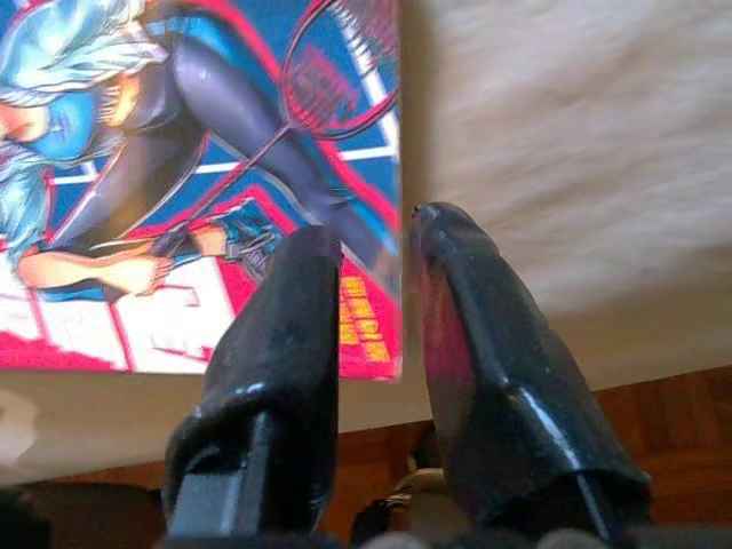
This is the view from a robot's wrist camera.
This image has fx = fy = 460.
The distance from the camera to the spot at (36,230) is 16.8 centimeters.
Along the camera's viewing axis, the spot at (581,111) is 13.0 centimeters out.
The estimated depth of the spot at (342,215) from the camera is 14.2 centimeters.
The camera sees the comic book near (172,173) at a depth of 15.6 centimeters.
